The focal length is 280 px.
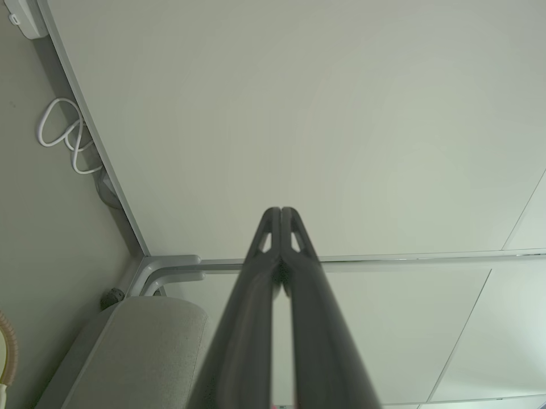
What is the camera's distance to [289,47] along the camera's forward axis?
0.58 meters

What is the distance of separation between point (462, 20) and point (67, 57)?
2.776ft

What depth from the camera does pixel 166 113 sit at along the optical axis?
2.196 feet

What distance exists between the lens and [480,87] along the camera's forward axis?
602mm

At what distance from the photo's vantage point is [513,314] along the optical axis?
103.1 cm

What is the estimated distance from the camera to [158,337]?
62.5cm

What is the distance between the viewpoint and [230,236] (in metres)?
0.89

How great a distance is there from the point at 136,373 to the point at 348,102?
73.0 centimetres

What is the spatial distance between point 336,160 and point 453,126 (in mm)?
297

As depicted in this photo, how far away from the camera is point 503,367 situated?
4.152 feet

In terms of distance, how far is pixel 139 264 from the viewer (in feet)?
3.36

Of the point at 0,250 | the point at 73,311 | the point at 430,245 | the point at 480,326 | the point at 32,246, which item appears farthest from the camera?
the point at 480,326

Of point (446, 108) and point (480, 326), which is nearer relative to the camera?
point (446, 108)

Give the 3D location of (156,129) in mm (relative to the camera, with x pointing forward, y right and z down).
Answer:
(694, -285, -186)

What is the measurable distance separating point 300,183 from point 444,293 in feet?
2.31

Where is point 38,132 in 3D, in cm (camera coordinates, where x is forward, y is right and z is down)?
(62.1, -51.7, -16.0)

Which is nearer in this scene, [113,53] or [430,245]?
[113,53]

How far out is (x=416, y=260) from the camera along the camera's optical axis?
91.1cm

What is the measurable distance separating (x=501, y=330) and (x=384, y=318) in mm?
520

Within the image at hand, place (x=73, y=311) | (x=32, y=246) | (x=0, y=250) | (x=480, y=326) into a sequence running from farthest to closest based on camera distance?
(x=480, y=326) > (x=73, y=311) > (x=32, y=246) > (x=0, y=250)

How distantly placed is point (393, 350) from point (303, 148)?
1027mm

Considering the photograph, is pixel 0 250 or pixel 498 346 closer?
pixel 0 250

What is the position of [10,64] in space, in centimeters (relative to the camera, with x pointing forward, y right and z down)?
(55.6, -53.1, -28.4)
